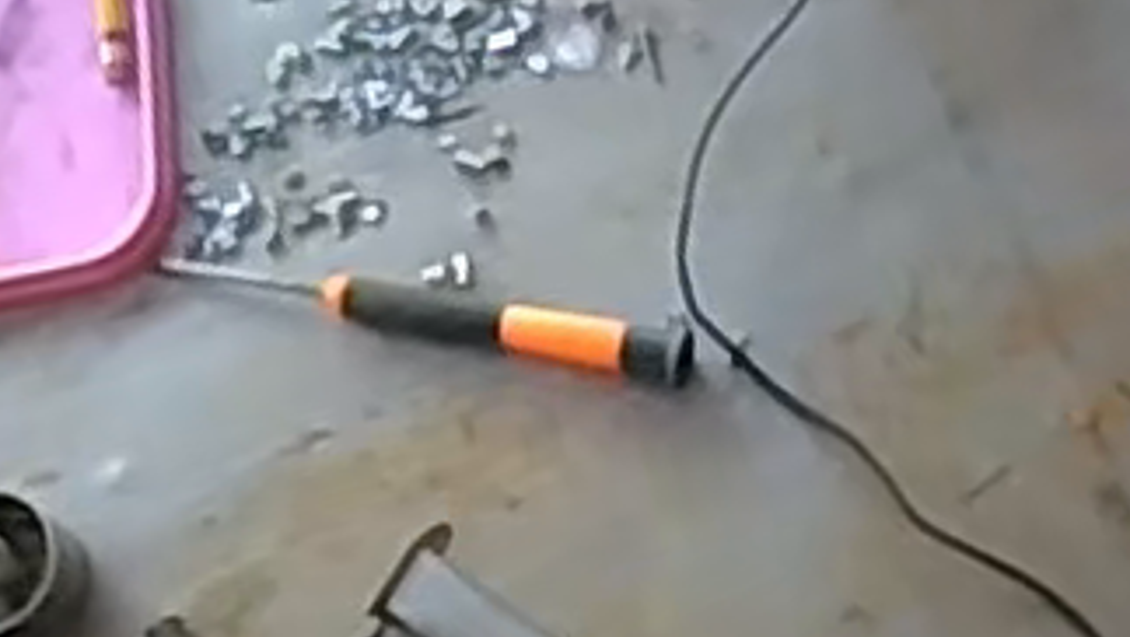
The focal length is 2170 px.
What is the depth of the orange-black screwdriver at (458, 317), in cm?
55.8
